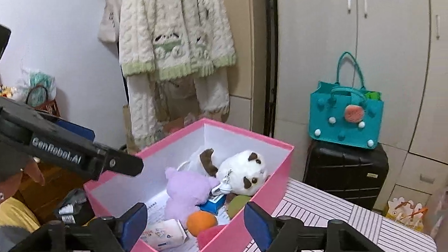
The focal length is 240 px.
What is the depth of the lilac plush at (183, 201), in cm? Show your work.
Physical size ≈ 9.1 cm
Endpoints: (178, 220), (193, 171)
Size in the image = √((193 - 178)² + (220 - 171)²) = 51 px
Depth = focal length · physical size / size in the image = 240 · 9.1 / 51 = 42.8 cm
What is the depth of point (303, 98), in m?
0.977
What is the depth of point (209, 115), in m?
1.258
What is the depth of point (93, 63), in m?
1.298
